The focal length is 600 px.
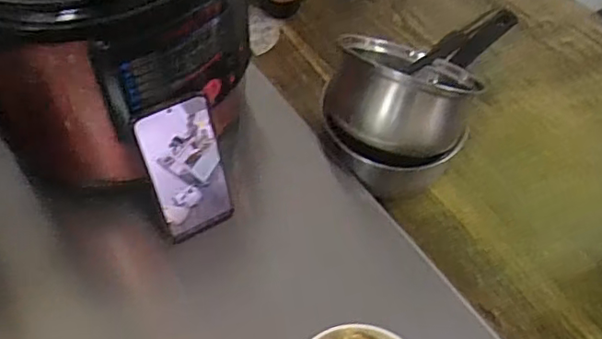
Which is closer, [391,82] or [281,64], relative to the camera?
[391,82]

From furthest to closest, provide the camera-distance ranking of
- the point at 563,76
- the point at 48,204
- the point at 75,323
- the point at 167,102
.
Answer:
the point at 563,76 > the point at 75,323 > the point at 48,204 > the point at 167,102

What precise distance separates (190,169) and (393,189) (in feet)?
0.91

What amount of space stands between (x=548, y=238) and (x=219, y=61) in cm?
46.4

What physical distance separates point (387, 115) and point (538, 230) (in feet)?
0.84

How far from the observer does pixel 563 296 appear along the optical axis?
698mm

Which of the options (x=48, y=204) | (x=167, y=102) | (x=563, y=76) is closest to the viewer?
(x=167, y=102)

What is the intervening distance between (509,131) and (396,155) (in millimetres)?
254

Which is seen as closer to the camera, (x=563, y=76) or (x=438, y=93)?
(x=438, y=93)

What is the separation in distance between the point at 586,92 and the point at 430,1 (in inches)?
11.35

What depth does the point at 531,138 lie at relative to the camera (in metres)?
0.84

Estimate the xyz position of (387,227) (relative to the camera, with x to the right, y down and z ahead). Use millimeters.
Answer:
(96, 65, 661)

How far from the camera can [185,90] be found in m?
0.55

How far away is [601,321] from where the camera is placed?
676 mm

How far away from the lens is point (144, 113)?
532mm

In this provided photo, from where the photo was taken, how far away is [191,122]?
1.842ft

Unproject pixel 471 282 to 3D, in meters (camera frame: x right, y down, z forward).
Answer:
(0.200, 0.132, 0.700)

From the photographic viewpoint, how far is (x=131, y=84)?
0.51 m

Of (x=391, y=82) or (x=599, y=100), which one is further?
(x=599, y=100)

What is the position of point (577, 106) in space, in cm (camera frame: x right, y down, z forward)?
(41.8, -9.5, 90.1)

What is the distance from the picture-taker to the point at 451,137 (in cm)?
67.8

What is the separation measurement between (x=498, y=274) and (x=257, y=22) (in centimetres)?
51.7

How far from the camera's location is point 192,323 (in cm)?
73.0
